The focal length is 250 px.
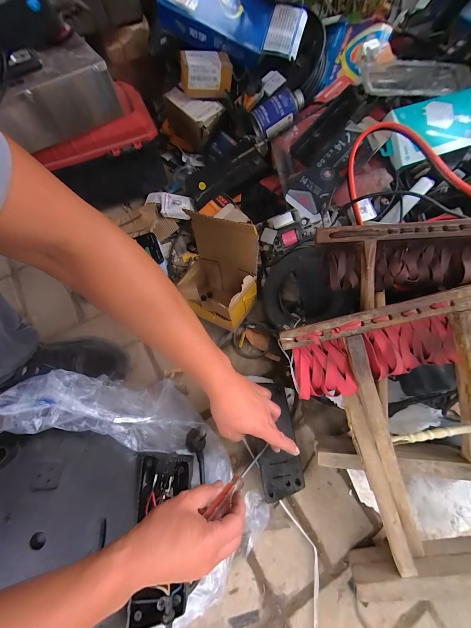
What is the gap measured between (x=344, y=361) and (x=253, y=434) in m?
0.17

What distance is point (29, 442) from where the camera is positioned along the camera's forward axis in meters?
0.37

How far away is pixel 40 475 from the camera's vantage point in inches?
14.20

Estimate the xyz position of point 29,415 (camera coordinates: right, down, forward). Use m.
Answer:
(-0.275, 0.135, 0.339)

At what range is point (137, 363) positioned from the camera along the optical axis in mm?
498

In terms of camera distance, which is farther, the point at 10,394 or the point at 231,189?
the point at 231,189

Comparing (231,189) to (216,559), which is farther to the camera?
(231,189)

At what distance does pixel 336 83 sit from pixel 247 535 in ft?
3.03

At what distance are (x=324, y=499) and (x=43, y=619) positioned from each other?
384mm

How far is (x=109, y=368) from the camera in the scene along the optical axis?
44.3cm

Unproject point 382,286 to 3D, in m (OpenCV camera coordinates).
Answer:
(0.229, -0.043, 0.397)

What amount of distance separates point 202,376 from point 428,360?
0.33 m

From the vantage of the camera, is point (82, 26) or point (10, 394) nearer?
point (10, 394)

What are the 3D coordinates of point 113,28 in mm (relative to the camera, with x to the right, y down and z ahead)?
(-280, -654, 582)

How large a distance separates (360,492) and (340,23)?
0.99 meters

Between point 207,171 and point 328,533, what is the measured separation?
803 millimetres

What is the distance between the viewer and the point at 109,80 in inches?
17.57

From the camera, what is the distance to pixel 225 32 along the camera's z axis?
0.57 metres

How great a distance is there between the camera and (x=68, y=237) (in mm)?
212

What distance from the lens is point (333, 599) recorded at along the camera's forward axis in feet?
1.26

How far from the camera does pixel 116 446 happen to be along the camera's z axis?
386 mm

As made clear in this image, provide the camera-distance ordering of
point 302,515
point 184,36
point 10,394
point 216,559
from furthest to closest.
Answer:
point 184,36
point 302,515
point 10,394
point 216,559

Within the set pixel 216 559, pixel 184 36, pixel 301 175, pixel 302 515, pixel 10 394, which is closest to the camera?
pixel 216 559
